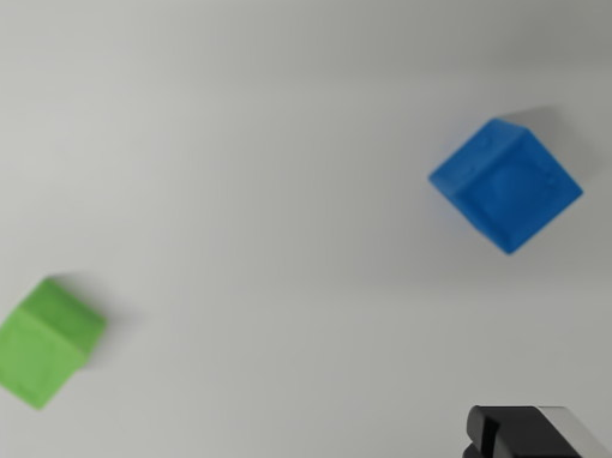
Set the gripper width for the green cube @ (45, 341): how wide is it?
[A] 5 cm
[B] 7 cm
[C] 3 cm
Answer:
[B] 7 cm
Any idea how far the green cube @ (45, 341) is from the blue cube @ (504, 179)?
[A] 8 cm
[B] 30 cm
[C] 15 cm
Answer:
[B] 30 cm
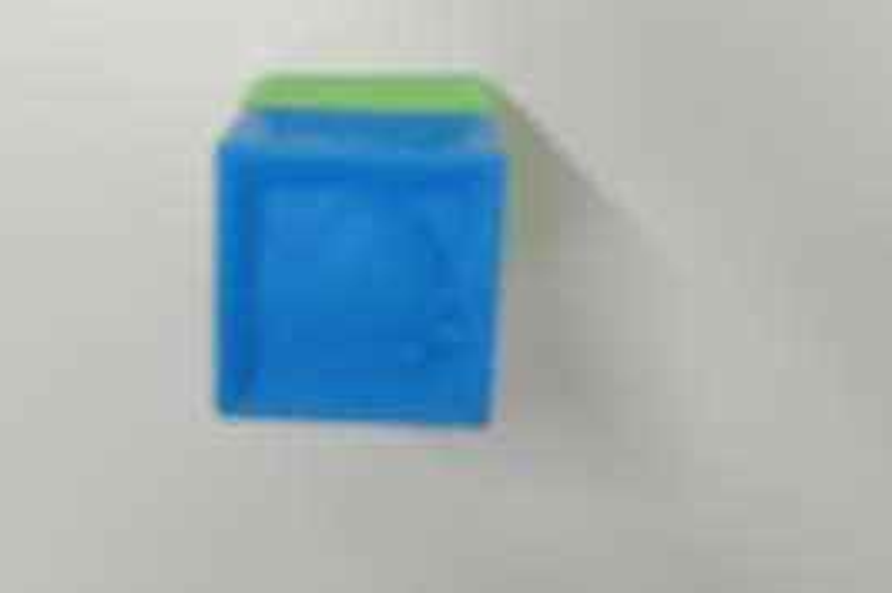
Set the gripper width for the blue cube: how wide is it?
[A] 24 cm
[B] 9 cm
[C] 14 cm
[D] 5 cm
Answer:
[D] 5 cm
